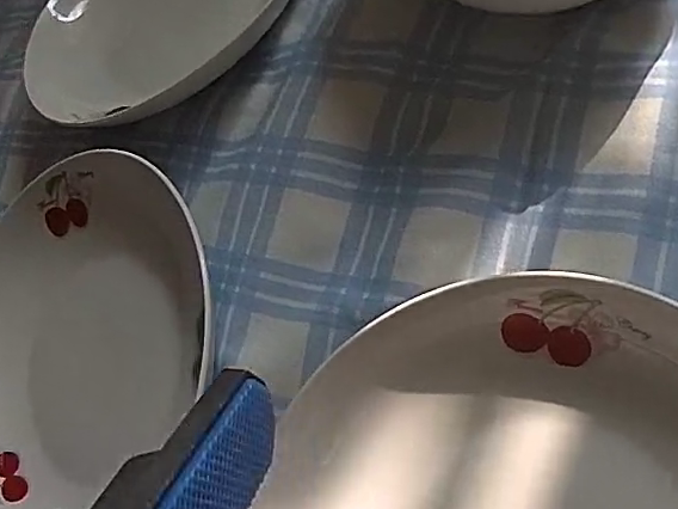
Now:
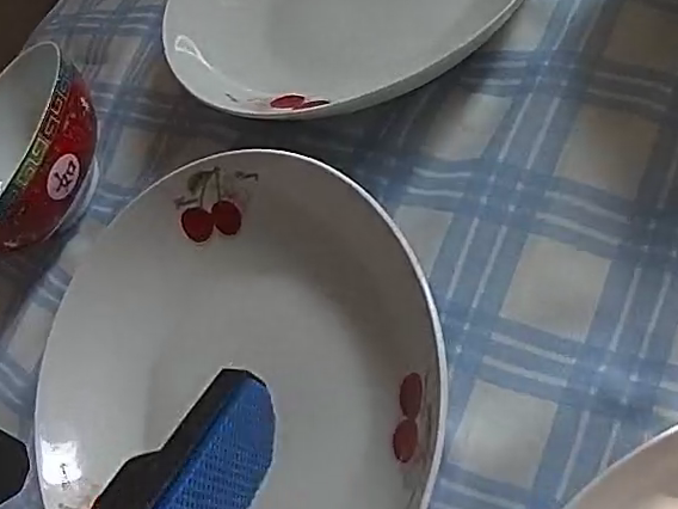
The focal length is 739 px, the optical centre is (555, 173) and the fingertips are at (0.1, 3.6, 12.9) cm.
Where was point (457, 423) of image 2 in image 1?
[239, 349]
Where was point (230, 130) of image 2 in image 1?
[80, 143]
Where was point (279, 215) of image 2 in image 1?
[112, 204]
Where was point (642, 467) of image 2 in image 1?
[351, 368]
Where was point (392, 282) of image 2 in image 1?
[181, 246]
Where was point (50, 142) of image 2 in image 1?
out of view
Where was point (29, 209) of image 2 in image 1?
out of view
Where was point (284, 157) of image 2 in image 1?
[109, 154]
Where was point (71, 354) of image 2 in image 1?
out of view
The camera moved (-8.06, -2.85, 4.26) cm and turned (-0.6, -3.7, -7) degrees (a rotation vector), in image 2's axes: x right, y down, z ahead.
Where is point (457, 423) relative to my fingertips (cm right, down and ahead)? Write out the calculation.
Match in image 1: (239, 349)
Lens distortion: too large to triangulate
Estimated depth ≈ 22.4 cm
Right of the camera ≈ -3.1 cm
Down from the camera ≈ 7.9 cm
From the fingertips = (right, down, depth) − fingertips = (-3.1, 7.9, 22.4) − (0.1, 3.6, 12.9) = (-3.2, 4.3, 9.5) cm
Is that point where the fingertips would close? no
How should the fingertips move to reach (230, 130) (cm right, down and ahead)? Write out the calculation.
Match in image 1: (80, 143)
Lens distortion: too large to triangulate
Estimated depth ≈ 29.8 cm
Right of the camera ≈ -14.1 cm
Down from the camera ≈ -1.9 cm
From the fingertips = (right, down, depth) − fingertips = (-14.1, -1.9, 29.8) − (0.1, 3.6, 12.9) = (-14.2, -5.5, 16.9) cm
Is that point where the fingertips would close? no
